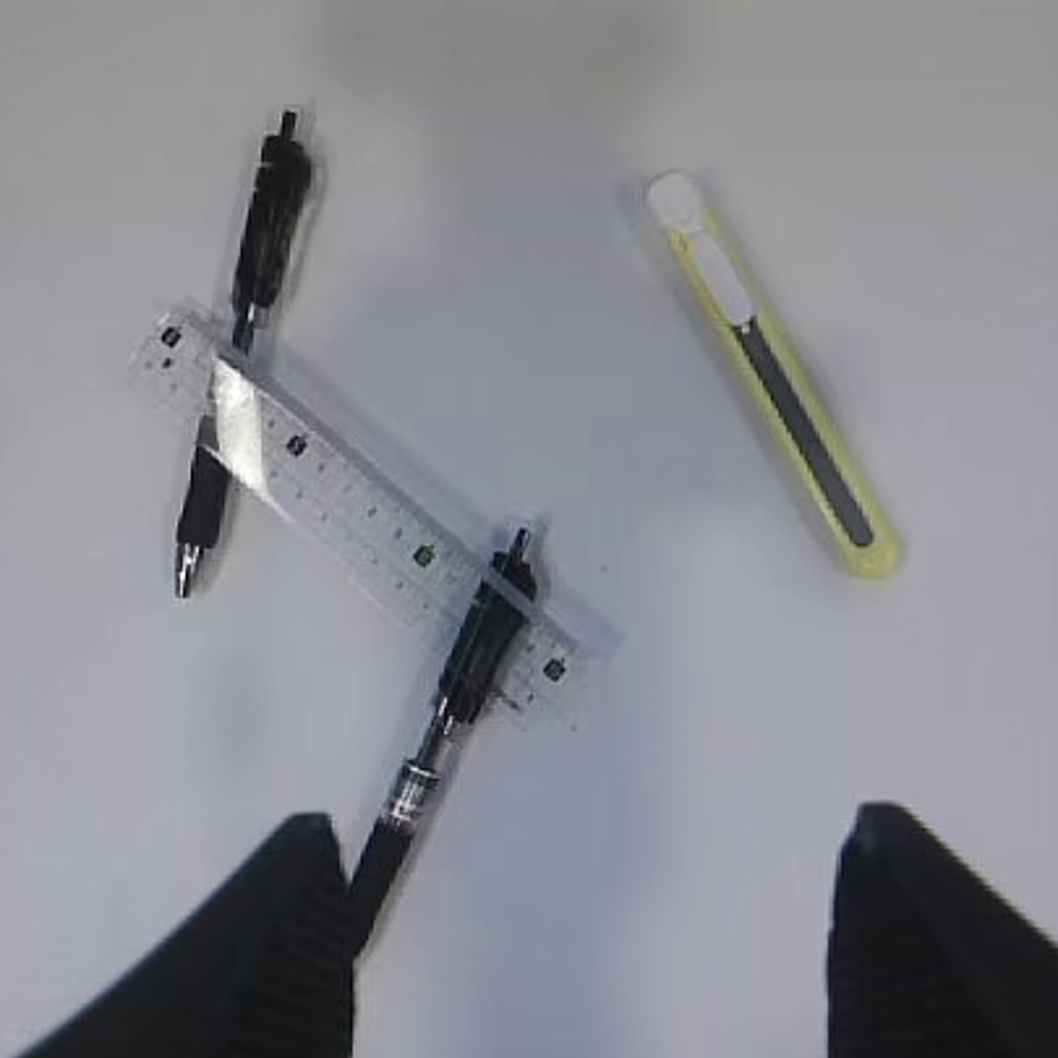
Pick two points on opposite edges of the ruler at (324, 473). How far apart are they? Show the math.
True size ≈ 16.2 cm
Edges: (156, 326), (573, 692)
Apparent size = sqrt((573 - 156)^2 + (692 - 326)^2) = 555 px
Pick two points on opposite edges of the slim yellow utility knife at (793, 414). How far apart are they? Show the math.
True size ≈ 12.8 cm
Edges: (662, 176), (883, 576)
Apparent size = sqrt((883 - 662)^2 + (576 - 176)^2) = 457 px
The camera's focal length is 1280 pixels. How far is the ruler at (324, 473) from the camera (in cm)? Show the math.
Depth = focal length * true size / apparent size = 1280 * 16.2 / 555 = 37.4 cm
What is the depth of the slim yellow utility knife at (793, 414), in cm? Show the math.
Depth = focal length * true size / apparent size = 1280 * 12.8 / 457 = 35.9 cm
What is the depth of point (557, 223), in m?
0.376
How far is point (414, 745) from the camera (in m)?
0.374
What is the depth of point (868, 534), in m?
0.354
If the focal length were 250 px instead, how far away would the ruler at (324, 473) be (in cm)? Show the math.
Depth = focal length * true size / apparent size = 250 * 16.2 / 555 = 7.3 cm
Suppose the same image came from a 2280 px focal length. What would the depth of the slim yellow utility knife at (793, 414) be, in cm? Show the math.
Depth = focal length * true size / apparent size = 2280 * 12.8 / 457 = 63.9 cm
